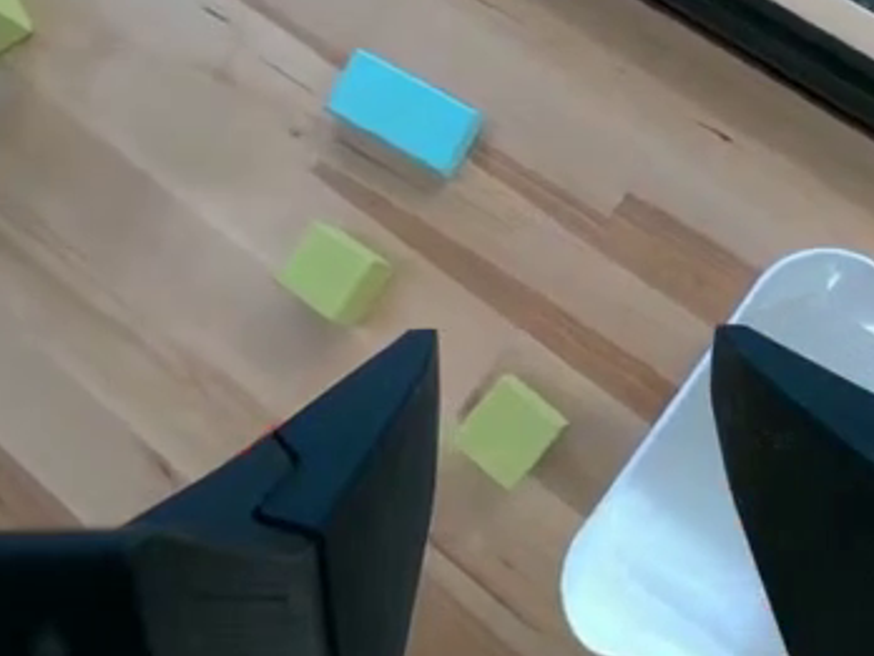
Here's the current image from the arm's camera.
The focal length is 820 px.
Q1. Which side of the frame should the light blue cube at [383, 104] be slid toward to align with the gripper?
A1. right

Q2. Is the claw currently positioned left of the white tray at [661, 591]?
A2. Yes.

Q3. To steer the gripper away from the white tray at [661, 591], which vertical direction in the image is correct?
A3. up

